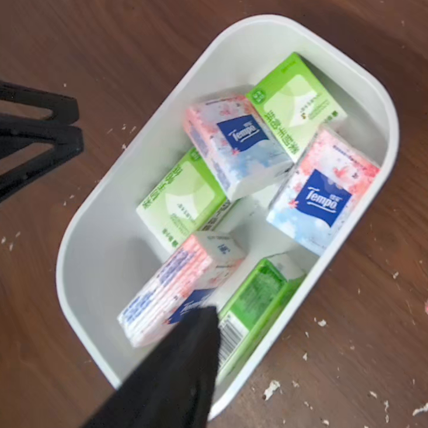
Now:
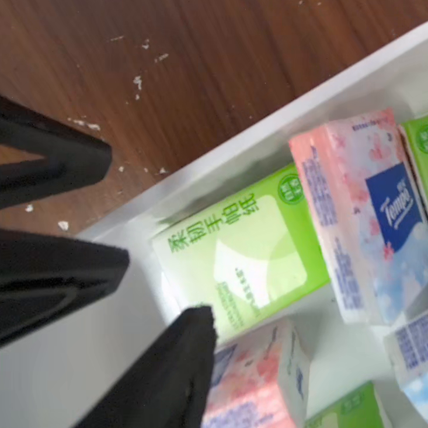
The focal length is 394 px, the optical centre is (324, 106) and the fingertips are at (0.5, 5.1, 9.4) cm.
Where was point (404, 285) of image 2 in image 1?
[249, 165]
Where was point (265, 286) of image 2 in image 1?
[194, 207]
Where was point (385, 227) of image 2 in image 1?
[232, 141]
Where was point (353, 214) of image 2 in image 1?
[210, 139]
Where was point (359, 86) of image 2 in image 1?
[198, 82]
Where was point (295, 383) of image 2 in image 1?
[218, 247]
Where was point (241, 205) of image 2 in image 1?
[173, 172]
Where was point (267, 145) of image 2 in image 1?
[172, 137]
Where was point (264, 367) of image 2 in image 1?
[193, 237]
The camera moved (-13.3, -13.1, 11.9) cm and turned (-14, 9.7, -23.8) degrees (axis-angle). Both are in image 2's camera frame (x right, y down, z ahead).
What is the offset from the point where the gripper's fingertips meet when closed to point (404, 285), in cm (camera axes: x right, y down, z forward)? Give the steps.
Match in image 1: (249, 165)
Lens distortion: small
Corrected for the turn = (249, 165) rotated by (14, -9.7, 23.8) degrees = (180, 20)
Disparity in y = 20 - 285 = -265 px
Pixels from centre = 20 - 106 = -86 px
Depth = (focal length × move down - pixels from centre × move ahead) / disparity = (394 × (-13.1) - (-86) × 11.9) / (-265) = (-5161.4 - (-1023.4)) / (-265) = -4138 / (-265) = 15.6 cm
Right of the camera ≈ 3.2 cm
Down from the camera ≈ 6.6 cm
Offset = (right, down, depth) - fingertips = (3.2, 6.6, 15.6) - (0.5, 5.1, 9.4) = (2.7, 1.5, 6.2) cm
Is that point where the fingertips would close? no
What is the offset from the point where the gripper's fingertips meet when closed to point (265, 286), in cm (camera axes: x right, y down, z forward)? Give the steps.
Match in image 1: (194, 207)
Lens distortion: small
Corrected for the turn = (194, 207) rotated by (14, -9.7, 23.8) degrees = (107, 36)
Disparity in y = 36 - 286 = -250 px
Pixels from centre = 36 - 106 = -70 px
Depth = (focal length × move down - pixels from centre × move ahead) / disparity = (394 × (-13.1) - (-70) × 11.9) / (-250) = (-5161.4 - (-833)) / (-250) = -4328.4 / (-250) = 17.3 cm
Right of the camera ≈ -2.6 cm
Down from the camera ≈ 7.4 cm
Offset = (right, down, depth) - fingertips = (-2.6, 7.4, 17.3) - (0.5, 5.1, 9.4) = (-3.1, 2.3, 7.9) cm
Is that point where the fingertips would close? no
